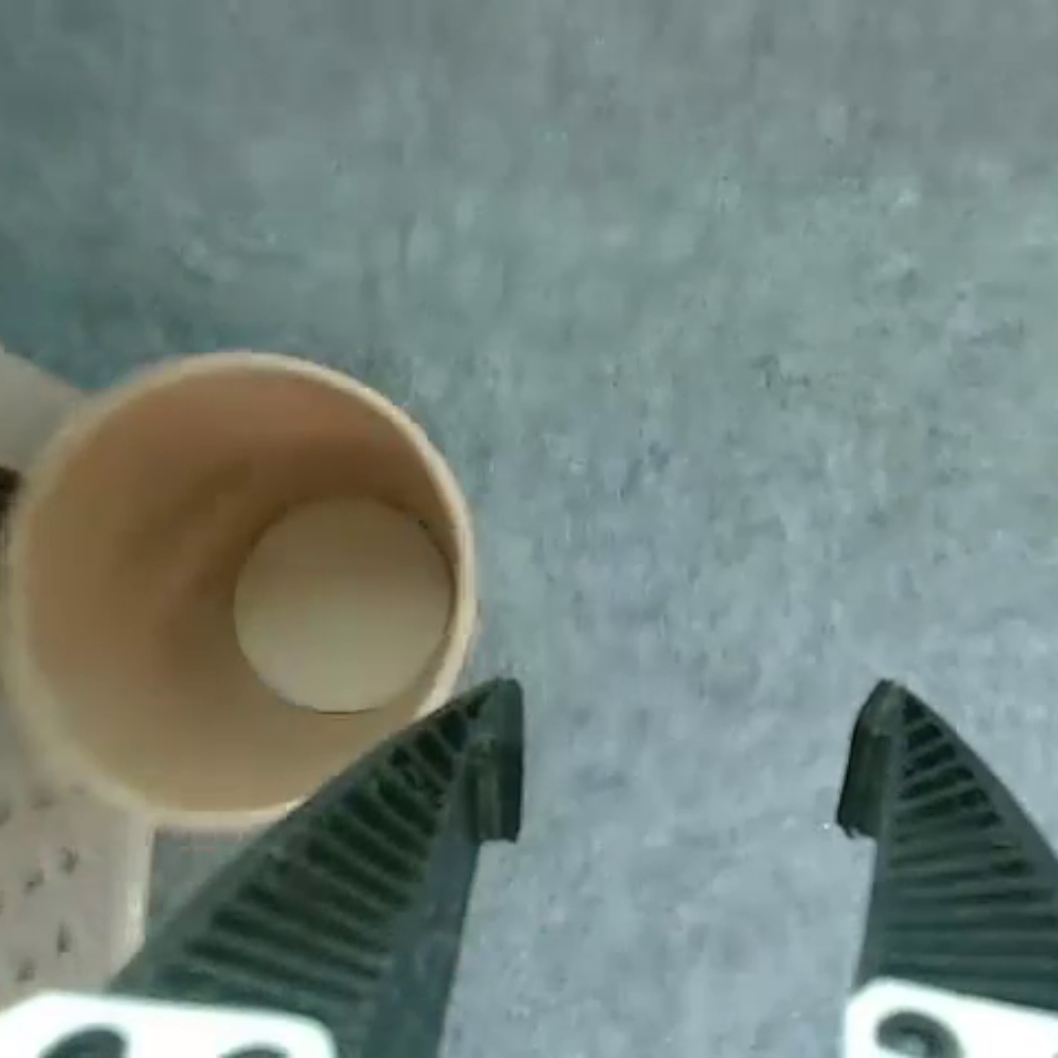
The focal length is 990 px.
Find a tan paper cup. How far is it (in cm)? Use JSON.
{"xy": [232, 594], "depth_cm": 23.9}
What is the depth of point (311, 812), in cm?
10.1
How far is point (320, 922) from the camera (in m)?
0.09
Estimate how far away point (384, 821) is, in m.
0.10
